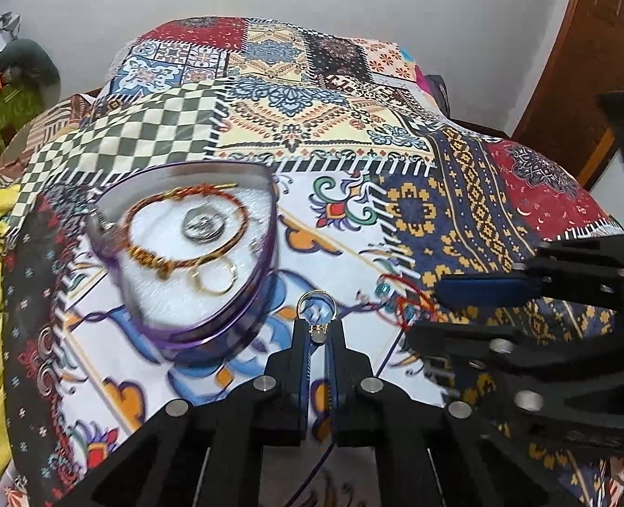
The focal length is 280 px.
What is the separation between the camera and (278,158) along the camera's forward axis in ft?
0.620

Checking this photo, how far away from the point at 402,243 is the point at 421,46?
162.2 centimetres

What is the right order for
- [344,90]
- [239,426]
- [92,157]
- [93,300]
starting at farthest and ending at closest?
[344,90]
[92,157]
[93,300]
[239,426]

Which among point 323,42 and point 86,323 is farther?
point 323,42

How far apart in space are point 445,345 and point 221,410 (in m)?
0.095

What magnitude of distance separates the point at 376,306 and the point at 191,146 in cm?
16.9

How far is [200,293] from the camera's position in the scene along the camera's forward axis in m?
0.105

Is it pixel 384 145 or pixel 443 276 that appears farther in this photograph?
pixel 384 145

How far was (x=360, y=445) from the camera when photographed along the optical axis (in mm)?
66

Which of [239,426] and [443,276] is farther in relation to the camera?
[443,276]

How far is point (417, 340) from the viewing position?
12.2 centimetres

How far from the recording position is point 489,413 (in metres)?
0.105

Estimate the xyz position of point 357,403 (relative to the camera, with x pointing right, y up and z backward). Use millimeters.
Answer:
(13, -43, -73)

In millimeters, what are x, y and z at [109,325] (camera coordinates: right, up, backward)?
(-100, -35, -110)

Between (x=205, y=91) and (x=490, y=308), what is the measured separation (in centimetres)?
27.3

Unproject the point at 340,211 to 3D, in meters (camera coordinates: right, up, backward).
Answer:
(0.018, 0.027, -0.182)

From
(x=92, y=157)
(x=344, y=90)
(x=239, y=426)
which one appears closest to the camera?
(x=239, y=426)

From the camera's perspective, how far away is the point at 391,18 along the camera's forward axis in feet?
3.401

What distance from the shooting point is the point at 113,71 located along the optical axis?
0.353 metres

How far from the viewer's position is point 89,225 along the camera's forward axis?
10.3 cm

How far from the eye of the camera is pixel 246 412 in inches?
2.62

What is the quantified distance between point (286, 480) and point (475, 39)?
1970mm

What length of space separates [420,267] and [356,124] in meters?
0.128
